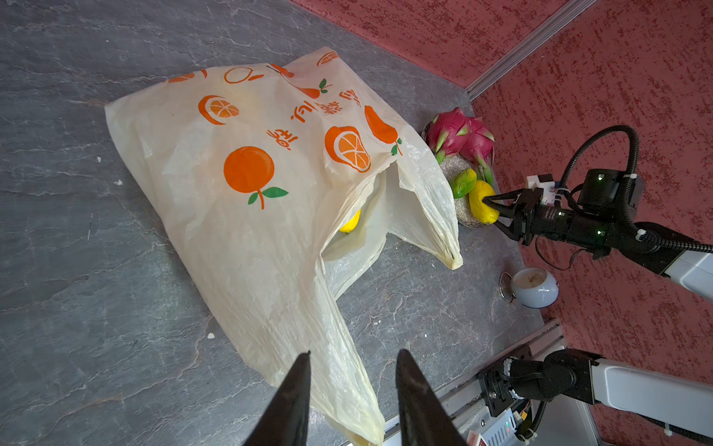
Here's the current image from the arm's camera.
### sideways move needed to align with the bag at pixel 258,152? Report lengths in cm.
left 8.7

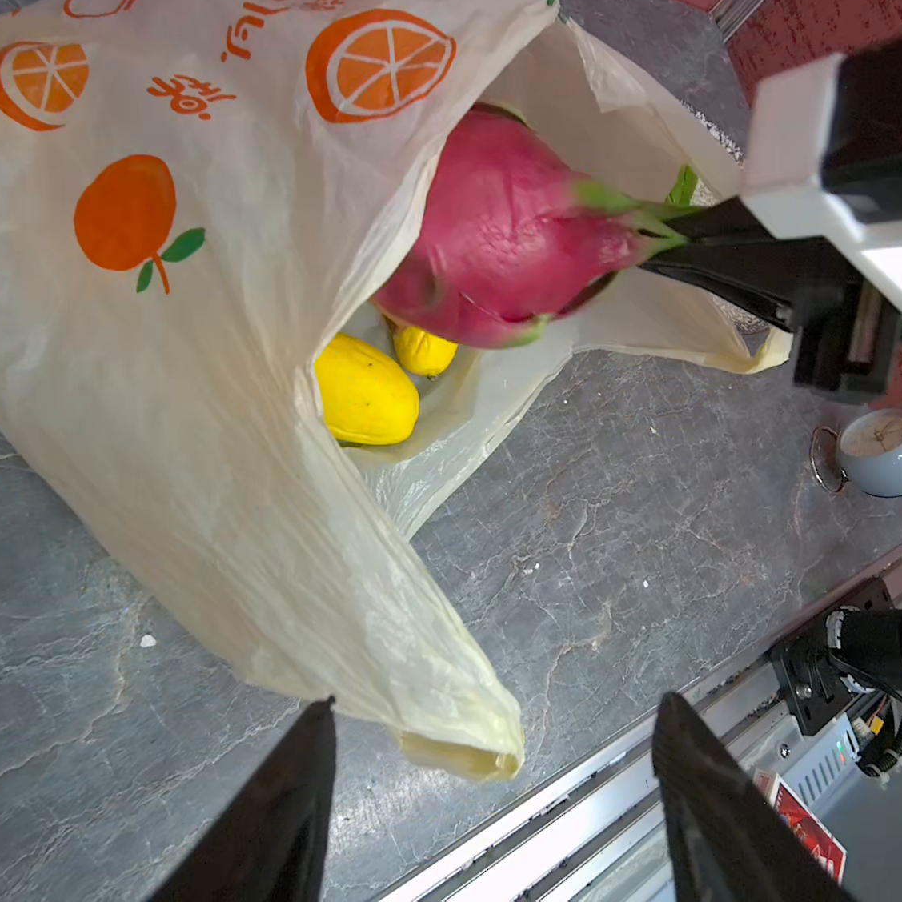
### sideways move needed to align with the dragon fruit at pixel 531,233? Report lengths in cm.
right 1.3

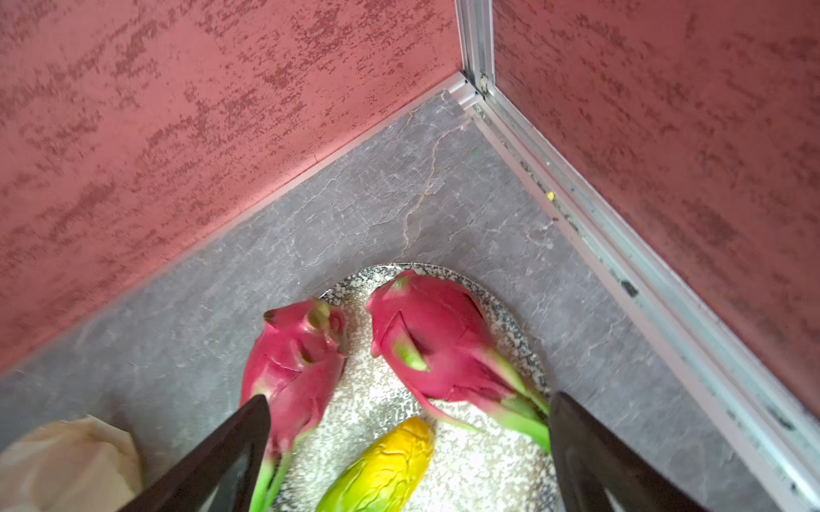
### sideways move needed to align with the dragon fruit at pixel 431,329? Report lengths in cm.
right 1.8

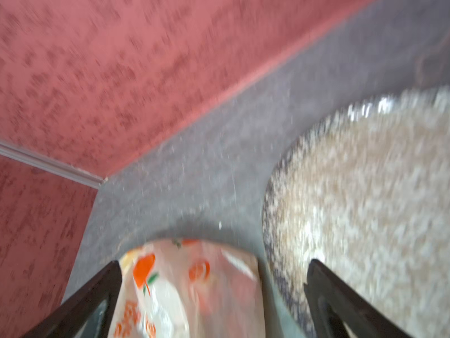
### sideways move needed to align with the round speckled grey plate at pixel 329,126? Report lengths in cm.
right 15.8

